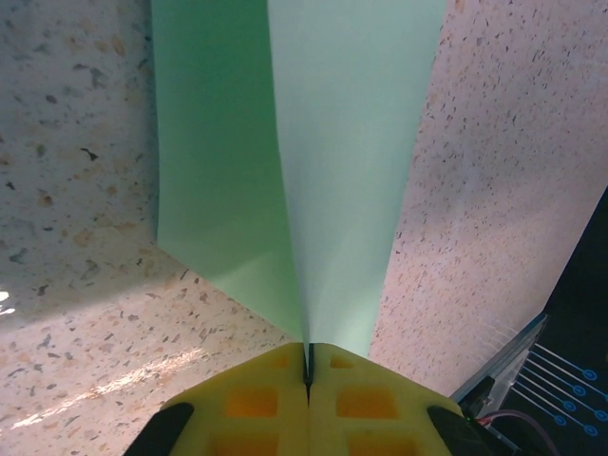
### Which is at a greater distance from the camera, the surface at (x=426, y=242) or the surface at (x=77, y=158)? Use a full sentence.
Ranking the surface at (x=426, y=242) and the surface at (x=77, y=158) by depth, the farther comes out as the surface at (x=426, y=242).

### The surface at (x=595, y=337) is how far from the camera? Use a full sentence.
The camera sees the surface at (x=595, y=337) at a depth of 58.2 cm.

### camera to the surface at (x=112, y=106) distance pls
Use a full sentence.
Looking through the camera, the surface at (x=112, y=106) is about 7.5 cm away.

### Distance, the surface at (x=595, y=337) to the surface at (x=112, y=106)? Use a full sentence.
From the surface at (x=595, y=337) to the surface at (x=112, y=106) it is 74.2 cm.

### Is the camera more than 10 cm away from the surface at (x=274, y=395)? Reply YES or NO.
NO.

